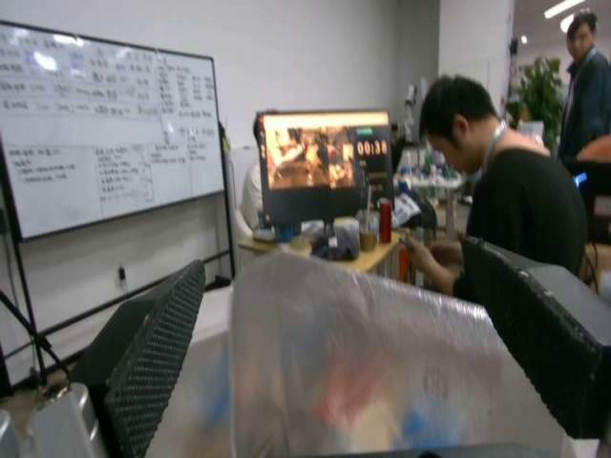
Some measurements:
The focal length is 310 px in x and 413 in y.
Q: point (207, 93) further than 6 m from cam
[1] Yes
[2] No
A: [2]
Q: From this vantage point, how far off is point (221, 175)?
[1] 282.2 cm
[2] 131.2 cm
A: [1]
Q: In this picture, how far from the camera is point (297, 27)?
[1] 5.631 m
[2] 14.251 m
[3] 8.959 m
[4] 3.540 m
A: [4]
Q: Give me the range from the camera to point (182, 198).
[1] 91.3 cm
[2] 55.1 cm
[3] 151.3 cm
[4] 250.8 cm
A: [4]
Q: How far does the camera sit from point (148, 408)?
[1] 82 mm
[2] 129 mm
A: [1]
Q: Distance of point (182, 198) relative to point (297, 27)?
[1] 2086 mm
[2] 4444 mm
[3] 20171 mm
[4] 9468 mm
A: [1]
